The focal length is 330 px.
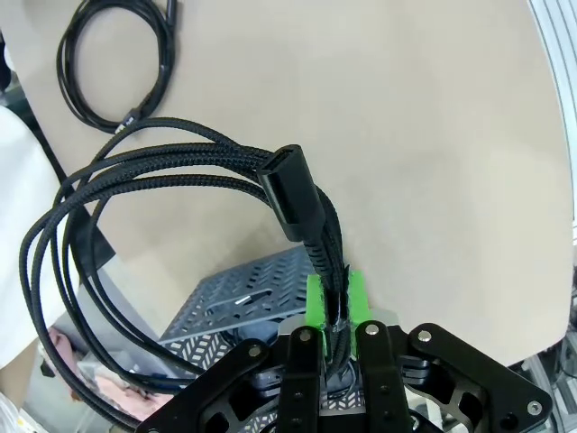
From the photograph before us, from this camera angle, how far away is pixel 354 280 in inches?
5.56

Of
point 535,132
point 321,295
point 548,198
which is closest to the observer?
point 321,295

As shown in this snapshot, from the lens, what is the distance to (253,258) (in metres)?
0.399

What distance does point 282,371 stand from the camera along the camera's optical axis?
9.7cm

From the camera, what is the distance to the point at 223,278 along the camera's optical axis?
0.394 metres

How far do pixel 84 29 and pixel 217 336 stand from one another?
1.444 ft

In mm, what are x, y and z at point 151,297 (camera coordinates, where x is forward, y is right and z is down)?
(458, -209, 115)

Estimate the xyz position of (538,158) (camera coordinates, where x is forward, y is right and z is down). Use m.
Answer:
(0.291, 0.283, -0.072)

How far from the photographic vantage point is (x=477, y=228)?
34.0 centimetres

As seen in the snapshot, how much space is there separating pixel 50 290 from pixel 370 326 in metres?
0.467

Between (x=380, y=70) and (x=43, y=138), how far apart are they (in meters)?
0.446

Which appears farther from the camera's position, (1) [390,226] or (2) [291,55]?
(1) [390,226]

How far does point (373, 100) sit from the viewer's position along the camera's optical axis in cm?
29.6

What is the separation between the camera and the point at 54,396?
90.75 inches

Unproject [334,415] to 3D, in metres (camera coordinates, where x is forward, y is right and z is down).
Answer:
(0.075, 0.012, 0.051)

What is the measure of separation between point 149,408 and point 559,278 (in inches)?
103.91

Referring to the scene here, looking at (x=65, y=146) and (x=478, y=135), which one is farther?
(x=65, y=146)

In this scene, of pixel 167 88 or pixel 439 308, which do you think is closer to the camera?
pixel 167 88

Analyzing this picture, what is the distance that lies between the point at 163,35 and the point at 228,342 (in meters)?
0.399

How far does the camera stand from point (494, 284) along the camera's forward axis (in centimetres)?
37.1

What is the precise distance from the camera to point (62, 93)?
0.302m

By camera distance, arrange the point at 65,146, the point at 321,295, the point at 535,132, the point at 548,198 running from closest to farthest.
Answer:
1. the point at 321,295
2. the point at 535,132
3. the point at 548,198
4. the point at 65,146

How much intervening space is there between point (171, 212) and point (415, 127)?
29.4cm
